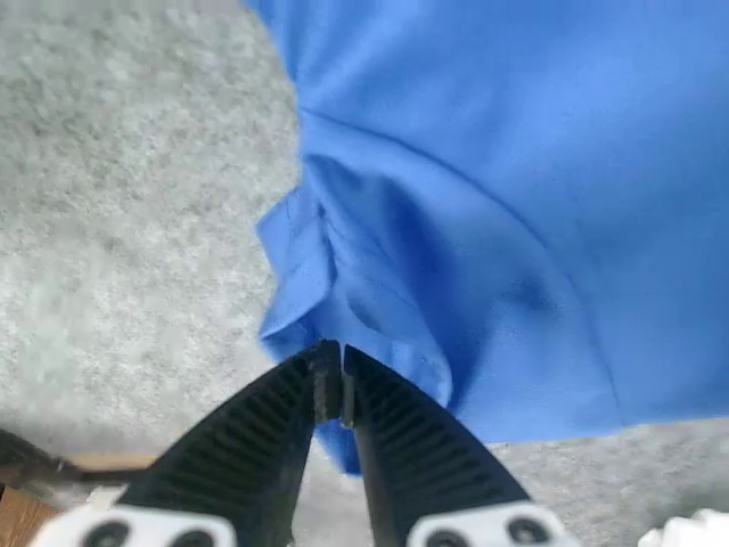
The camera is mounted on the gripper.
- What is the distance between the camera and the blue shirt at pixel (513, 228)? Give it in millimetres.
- Approx. 134 mm.
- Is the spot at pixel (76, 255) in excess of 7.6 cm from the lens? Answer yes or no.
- Yes.
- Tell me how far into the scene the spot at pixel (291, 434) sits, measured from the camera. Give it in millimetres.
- Approx. 99 mm.
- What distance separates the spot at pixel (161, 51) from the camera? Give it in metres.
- Approx. 0.122 m.
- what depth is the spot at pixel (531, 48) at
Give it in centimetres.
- Approx. 11.2 cm.
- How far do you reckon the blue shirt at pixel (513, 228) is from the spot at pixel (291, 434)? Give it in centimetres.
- Approx. 7.6 cm.
